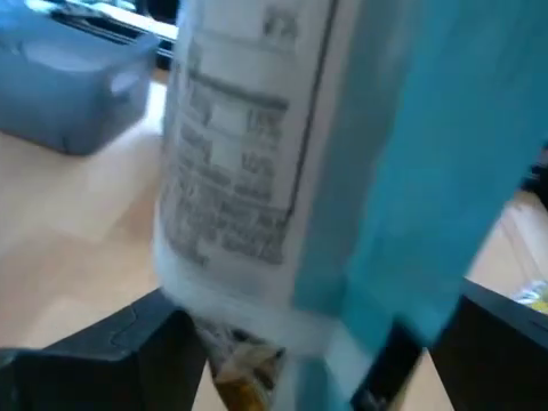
Tell me how far into the scene point (139, 248) sits, measured from the camera. In cm, please.
Answer: Around 27.8 cm
Does point (485, 249) or point (5, 301) sit farther from the camera?
Answer: Point (485, 249)
From this vantage point, how far off is point (93, 50), in cm?
Answer: Around 39.6 cm
Depth estimate for point (97, 309), please. In cm, please.
Answer: Around 23.4 cm
Point (5, 301) is how far from point (122, 117), in cm?
Answer: Around 20.0 cm
